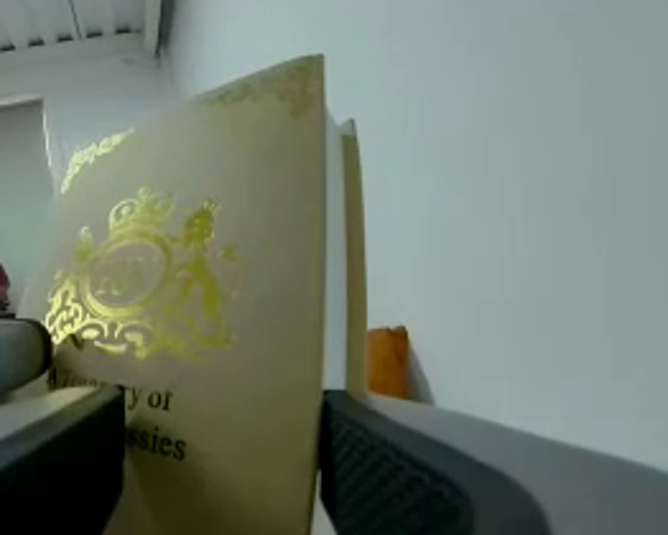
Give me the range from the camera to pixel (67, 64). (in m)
2.2 m.

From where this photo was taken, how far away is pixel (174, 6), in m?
2.0 m.

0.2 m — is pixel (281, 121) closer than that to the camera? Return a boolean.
True

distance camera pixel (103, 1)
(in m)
1.8 m.

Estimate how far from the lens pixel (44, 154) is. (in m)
2.3 m.

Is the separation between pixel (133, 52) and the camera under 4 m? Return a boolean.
True

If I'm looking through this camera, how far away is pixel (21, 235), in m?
2.3 m.

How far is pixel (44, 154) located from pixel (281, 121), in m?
3.2 m.

